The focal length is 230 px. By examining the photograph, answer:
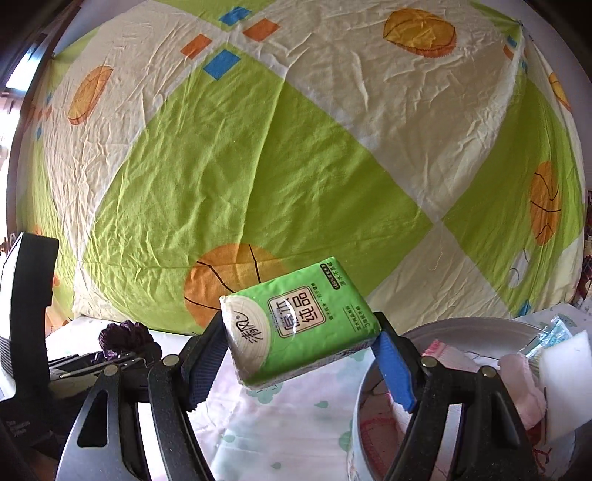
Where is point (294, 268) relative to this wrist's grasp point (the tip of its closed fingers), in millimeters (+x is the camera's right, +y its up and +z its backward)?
(-6, 22, -125)

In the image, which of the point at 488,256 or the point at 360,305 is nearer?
the point at 360,305

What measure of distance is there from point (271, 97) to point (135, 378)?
0.860 feet

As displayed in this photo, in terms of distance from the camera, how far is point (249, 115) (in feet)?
0.68

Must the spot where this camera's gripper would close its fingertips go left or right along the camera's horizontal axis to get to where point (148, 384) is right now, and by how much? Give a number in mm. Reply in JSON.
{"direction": "left", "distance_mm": 53}

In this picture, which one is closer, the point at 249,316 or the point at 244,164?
the point at 249,316

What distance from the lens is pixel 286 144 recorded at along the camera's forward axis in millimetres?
215

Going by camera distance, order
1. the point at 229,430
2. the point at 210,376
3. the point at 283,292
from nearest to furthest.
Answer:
the point at 210,376 < the point at 283,292 < the point at 229,430

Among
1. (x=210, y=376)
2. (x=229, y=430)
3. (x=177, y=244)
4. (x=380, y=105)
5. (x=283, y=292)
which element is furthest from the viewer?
(x=177, y=244)

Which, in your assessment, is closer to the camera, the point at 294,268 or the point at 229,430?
the point at 229,430

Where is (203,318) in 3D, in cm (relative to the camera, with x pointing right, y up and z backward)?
(-13.2, -8.9, -28.8)

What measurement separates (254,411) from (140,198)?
0.28 m

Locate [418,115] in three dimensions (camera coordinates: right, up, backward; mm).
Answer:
(139, 162, -201)

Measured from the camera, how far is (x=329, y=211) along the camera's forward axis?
0.763 feet

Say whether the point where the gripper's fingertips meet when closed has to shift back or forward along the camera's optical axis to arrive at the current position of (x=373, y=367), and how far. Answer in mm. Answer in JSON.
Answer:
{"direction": "forward", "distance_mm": 40}

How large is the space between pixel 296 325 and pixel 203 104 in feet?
0.84

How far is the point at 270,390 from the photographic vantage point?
0.735 feet

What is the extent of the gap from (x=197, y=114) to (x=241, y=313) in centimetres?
23.4

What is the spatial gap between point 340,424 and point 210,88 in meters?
0.39

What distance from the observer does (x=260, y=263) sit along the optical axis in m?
0.25

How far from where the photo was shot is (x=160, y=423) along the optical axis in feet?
0.14

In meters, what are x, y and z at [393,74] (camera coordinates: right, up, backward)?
(0.112, 0.214, -0.188)

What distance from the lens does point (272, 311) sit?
101 millimetres

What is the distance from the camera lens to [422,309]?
0.964 ft

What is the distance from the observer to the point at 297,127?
0.21 m

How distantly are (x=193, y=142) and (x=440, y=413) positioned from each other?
0.959 feet

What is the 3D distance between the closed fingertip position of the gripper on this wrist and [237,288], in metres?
0.15
